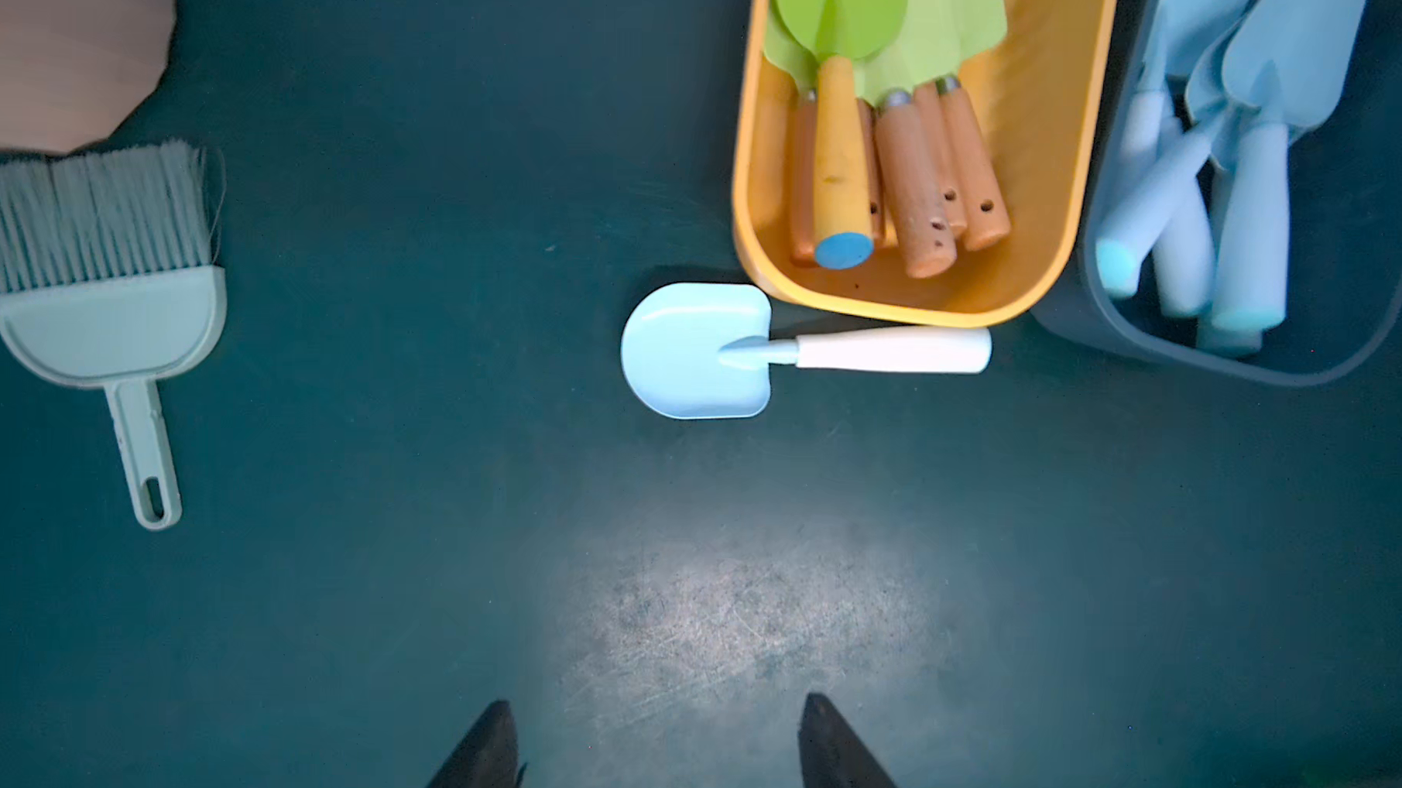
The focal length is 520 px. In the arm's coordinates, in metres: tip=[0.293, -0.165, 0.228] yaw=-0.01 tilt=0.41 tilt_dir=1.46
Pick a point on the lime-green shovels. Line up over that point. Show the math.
Lime-green shovels: at (887, 13)
Spot straight below the gripper: (643, 461)
Error right in the image: about 0.128 m
Error up in the image: about 0.223 m
Image right, in the arm's axes = (cos(yaw), sin(yaw)) = (cos(-0.01), sin(-0.01)) = (1.000, -0.010)
Image up, in the arm's axes = (-sin(yaw), cos(yaw)) = (0.010, 1.000)
Move = error right * image right + error up * image up = 0.128 * (1.000, -0.010) + 0.223 * (0.010, 1.000) = (0.130, 0.222) m
Target = tip + move = (0.293, -0.165) + (0.130, 0.222) = (0.423, 0.057) m
Length of the move = sqrt(0.130^2 + 0.222^2) = 0.257 m
Already lined up (within 0.02 m)? 0.257 >= 0.02, so no
